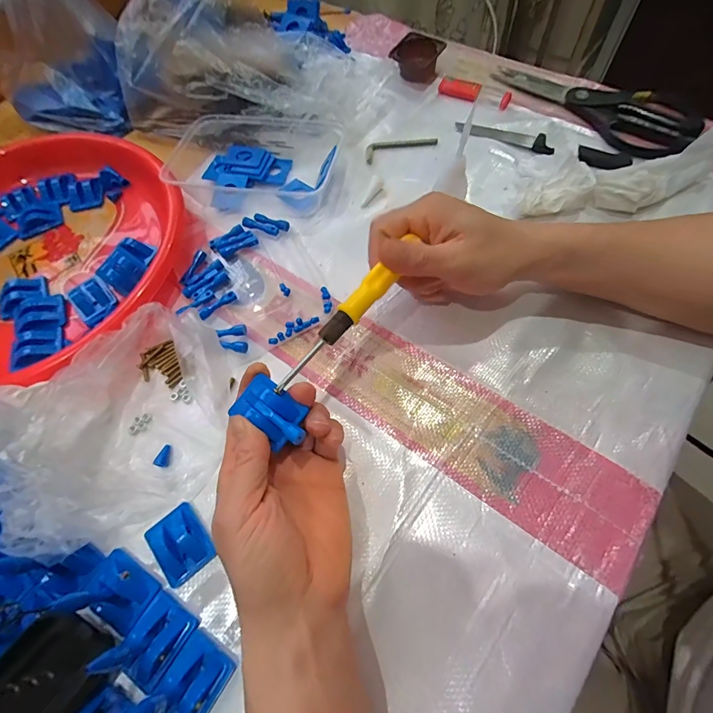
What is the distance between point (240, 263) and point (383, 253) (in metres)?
0.180

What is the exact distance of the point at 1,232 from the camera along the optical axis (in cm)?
39.0

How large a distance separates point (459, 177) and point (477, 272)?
0.407ft

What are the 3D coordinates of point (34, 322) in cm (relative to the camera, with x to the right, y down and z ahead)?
(-28.5, -3.0, 33.4)

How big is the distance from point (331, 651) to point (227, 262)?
318 mm

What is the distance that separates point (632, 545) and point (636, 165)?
1.112 ft

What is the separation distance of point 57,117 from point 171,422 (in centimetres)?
41.1

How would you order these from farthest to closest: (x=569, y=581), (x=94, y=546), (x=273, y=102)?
(x=273, y=102)
(x=94, y=546)
(x=569, y=581)

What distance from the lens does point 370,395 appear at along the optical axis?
11.74 inches

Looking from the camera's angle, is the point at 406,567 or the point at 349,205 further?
the point at 349,205

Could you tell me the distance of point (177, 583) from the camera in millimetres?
248

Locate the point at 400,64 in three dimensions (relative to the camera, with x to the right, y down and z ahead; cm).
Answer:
(5.3, -35.1, 45.4)

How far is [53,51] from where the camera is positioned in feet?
1.381

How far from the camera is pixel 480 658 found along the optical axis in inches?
8.84

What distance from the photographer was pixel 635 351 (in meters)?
0.301

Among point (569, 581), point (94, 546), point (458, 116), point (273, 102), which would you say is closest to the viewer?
point (569, 581)

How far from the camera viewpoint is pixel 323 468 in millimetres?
251

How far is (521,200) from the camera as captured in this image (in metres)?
0.350

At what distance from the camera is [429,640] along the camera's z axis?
0.230 m

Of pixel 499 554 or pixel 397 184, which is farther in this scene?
pixel 397 184

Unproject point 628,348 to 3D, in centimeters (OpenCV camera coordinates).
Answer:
(21.9, -0.7, 30.4)

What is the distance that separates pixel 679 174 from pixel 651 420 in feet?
0.834
